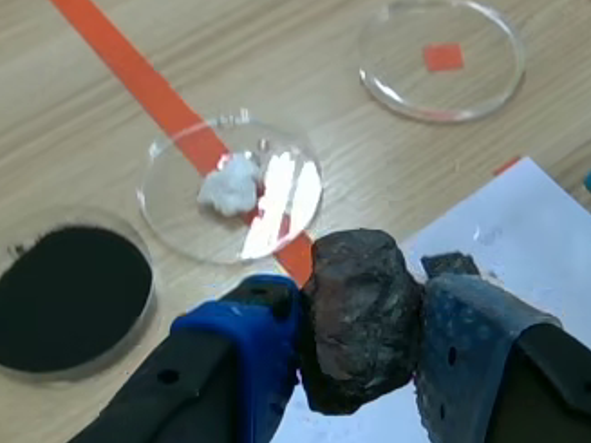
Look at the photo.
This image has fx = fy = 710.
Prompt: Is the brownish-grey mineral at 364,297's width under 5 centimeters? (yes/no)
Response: Yes

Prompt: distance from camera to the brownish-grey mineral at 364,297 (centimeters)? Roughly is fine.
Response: The brownish-grey mineral at 364,297 sits about 14 centimeters away.

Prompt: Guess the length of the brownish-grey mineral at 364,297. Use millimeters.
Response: 36 millimeters end to end.

